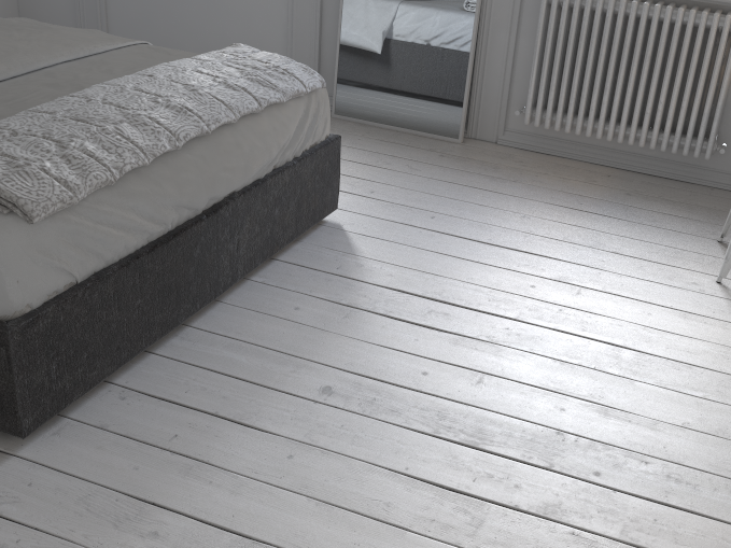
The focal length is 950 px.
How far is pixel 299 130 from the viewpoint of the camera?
3.11 m

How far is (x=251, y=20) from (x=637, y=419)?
3.16 meters

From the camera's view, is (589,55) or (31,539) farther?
(589,55)

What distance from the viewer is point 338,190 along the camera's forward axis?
3.51 metres

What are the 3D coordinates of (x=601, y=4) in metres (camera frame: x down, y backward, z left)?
(-1.12, -3.98, -0.98)

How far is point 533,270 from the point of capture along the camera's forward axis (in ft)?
10.7

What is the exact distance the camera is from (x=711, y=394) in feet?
8.50

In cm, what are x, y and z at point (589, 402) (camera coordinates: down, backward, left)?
(34, -253, -60)

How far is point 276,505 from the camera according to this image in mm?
2077

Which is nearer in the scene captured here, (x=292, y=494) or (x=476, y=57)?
(x=292, y=494)

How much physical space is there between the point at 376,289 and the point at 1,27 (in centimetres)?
152

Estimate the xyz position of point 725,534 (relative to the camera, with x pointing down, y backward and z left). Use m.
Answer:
(0.58, -2.06, -0.80)

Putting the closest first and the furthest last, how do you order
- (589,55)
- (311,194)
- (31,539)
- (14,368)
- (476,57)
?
(31,539) → (14,368) → (311,194) → (589,55) → (476,57)

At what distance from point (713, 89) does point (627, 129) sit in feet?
1.33

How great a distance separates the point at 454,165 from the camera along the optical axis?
4.19m

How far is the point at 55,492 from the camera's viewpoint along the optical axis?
2079 millimetres

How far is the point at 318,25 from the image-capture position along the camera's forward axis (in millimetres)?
4673

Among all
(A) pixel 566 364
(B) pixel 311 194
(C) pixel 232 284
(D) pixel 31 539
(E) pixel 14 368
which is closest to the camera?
(D) pixel 31 539

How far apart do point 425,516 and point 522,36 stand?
9.19 ft

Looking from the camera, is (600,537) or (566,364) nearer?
(600,537)

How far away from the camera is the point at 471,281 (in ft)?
10.3

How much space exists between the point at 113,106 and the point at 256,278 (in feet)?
2.44

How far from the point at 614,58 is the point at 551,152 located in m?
0.55
